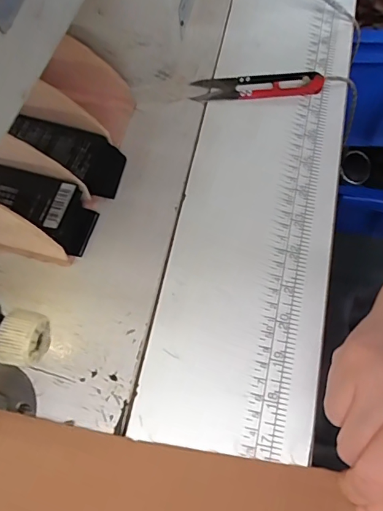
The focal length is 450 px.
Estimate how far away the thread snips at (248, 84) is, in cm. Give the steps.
Edge pixels: (191, 86), (324, 76)
True span ≈ 10.8 cm
Span in the image = √((324 − 191)² + (86 − 76)²) = 133 px
Depth = focal length × true span / span in the image = 450 × 10.8 / 133 = 36.5 cm
